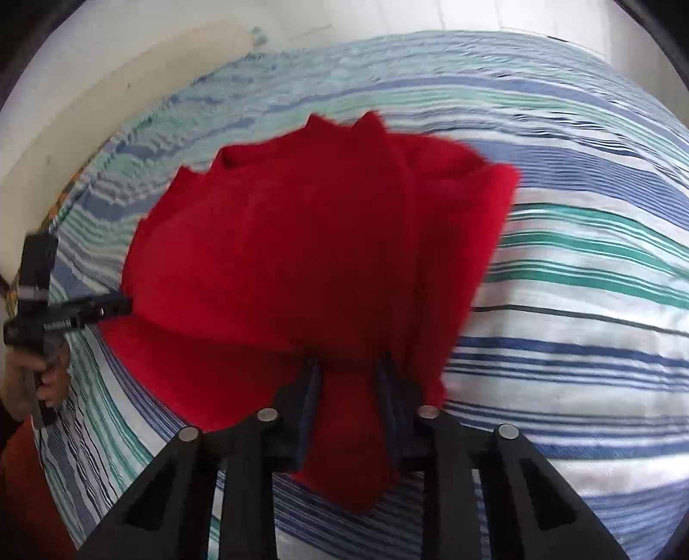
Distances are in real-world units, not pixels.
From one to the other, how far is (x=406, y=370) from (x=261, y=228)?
103mm

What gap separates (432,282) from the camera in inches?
3.96

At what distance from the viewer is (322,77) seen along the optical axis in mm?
407

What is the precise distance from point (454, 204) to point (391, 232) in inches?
1.23

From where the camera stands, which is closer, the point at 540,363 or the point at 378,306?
the point at 540,363

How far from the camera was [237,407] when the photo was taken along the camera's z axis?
110 mm

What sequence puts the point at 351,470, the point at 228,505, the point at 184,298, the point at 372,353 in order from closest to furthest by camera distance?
the point at 228,505, the point at 351,470, the point at 372,353, the point at 184,298

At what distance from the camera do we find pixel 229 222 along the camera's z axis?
0.151m

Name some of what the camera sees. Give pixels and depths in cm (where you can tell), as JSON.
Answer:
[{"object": "striped bedspread", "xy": [581, 302]}, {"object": "red knitted garment", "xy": [302, 241], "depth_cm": 12.6}]

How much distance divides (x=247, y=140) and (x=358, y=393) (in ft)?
1.128

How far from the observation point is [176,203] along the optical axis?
233mm

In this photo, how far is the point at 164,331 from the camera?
0.149 metres

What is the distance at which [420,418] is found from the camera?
7.0 cm

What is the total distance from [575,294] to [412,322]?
0.072 m

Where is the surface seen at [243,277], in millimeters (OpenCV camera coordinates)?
(-54, -12, 132)

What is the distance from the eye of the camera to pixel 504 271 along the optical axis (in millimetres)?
96

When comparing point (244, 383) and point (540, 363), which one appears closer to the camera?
point (540, 363)

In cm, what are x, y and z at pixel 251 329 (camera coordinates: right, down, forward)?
(-4.7, 1.4, 12.6)
